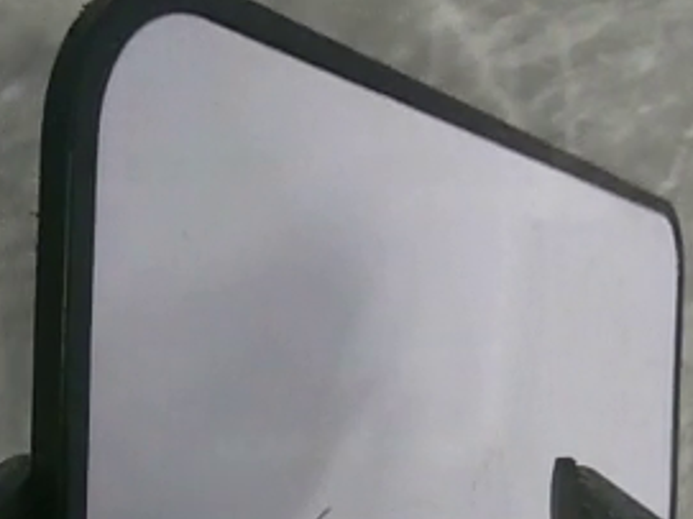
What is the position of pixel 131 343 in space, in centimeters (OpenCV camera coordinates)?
(-2.8, 1.1, 14.5)

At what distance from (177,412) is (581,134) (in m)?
0.277

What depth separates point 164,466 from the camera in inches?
5.84

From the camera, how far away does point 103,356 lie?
14.1 centimetres

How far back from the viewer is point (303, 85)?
0.574 ft

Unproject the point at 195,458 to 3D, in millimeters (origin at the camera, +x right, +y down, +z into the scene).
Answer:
(-21, 28, 153)

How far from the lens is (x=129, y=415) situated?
0.144 m

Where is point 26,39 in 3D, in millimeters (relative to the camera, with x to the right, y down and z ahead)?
(-87, -59, 306)

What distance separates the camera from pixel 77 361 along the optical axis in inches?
5.43

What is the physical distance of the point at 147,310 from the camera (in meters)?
0.148

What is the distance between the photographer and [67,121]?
14.0 cm

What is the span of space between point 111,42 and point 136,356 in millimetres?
41

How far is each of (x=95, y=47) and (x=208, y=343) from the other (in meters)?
0.043

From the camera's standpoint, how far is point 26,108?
1.003ft

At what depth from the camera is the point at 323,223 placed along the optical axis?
178mm
